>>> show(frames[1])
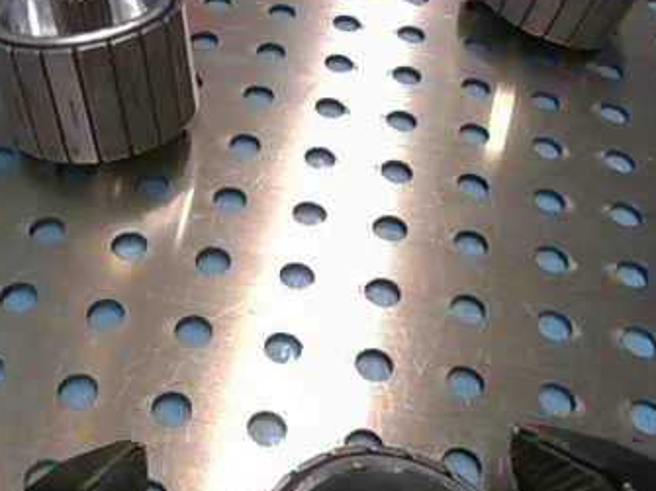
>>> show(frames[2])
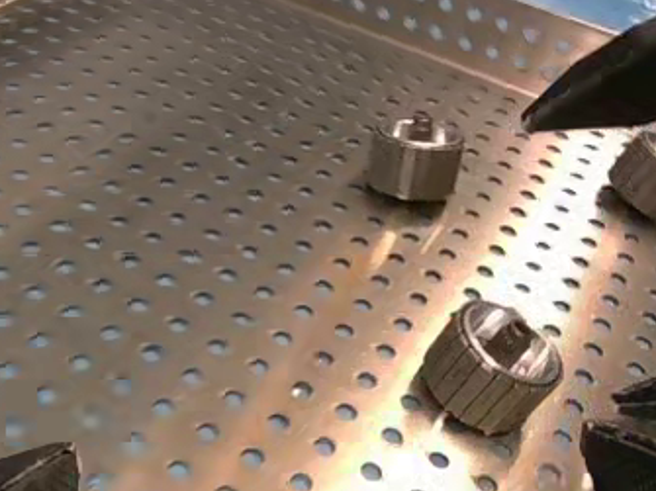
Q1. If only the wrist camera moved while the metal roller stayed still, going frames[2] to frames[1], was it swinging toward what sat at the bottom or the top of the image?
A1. the bottom

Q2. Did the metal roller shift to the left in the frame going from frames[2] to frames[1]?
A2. yes

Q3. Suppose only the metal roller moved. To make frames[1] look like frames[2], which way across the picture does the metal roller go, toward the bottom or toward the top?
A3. toward the bottom

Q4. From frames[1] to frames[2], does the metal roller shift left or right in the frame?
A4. right

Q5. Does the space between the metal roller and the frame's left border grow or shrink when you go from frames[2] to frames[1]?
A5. shrink

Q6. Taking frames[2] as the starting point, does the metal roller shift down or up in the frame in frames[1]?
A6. up

